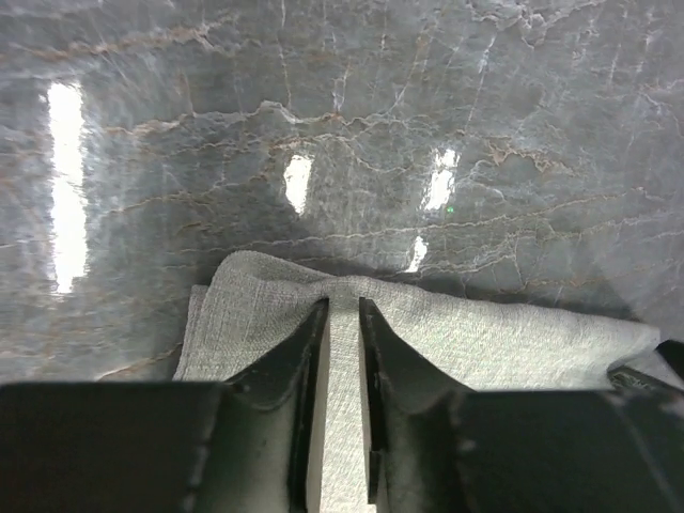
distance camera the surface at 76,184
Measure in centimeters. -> about 11.7cm
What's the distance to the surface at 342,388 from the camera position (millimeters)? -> about 178mm
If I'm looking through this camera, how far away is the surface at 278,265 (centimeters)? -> about 14.7cm
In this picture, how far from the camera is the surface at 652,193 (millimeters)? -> about 206mm
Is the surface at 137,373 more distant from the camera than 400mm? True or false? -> false
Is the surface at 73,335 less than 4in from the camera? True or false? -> false
